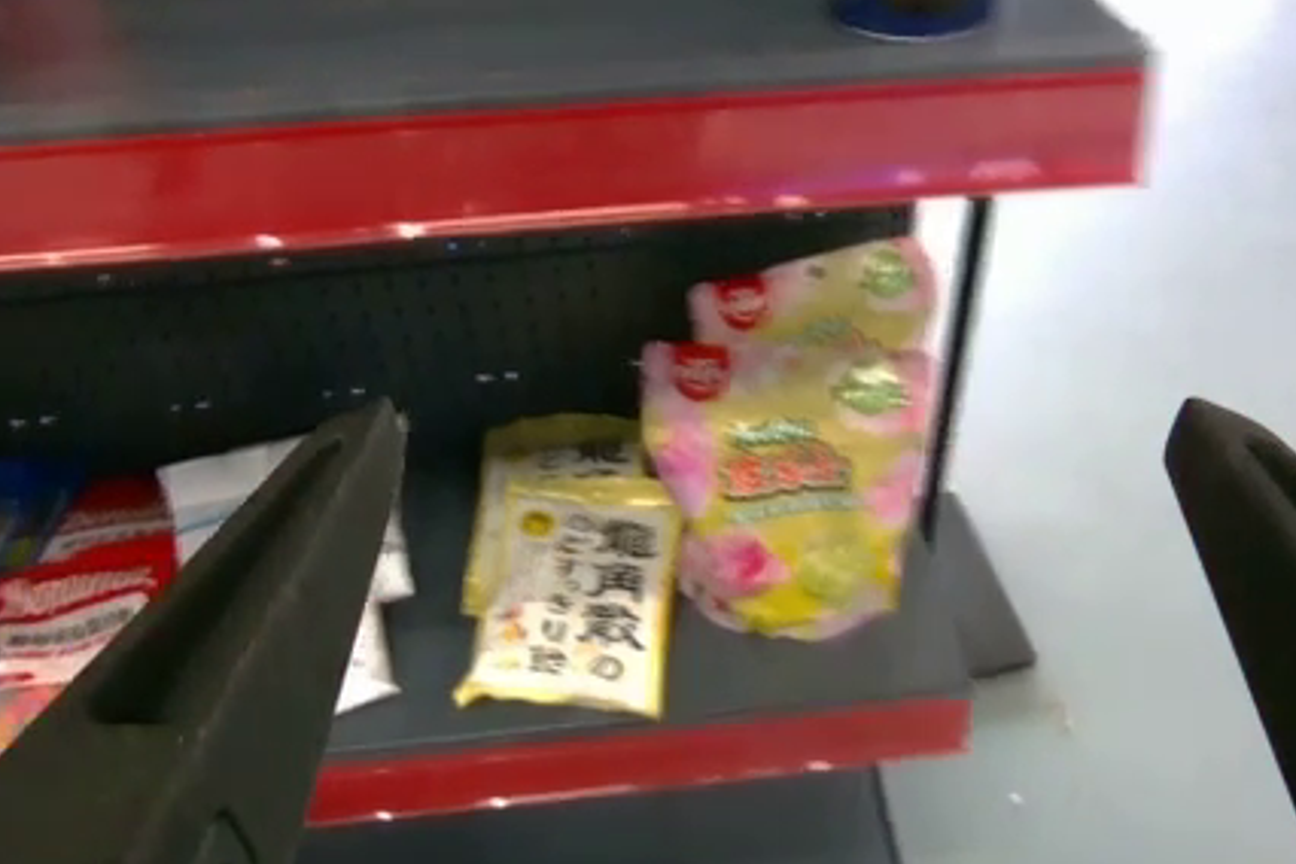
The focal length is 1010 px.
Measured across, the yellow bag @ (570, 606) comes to 11.9 centimeters.
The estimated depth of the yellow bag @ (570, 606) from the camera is 68.7 centimeters.
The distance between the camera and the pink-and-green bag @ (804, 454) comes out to 61.7 centimeters.
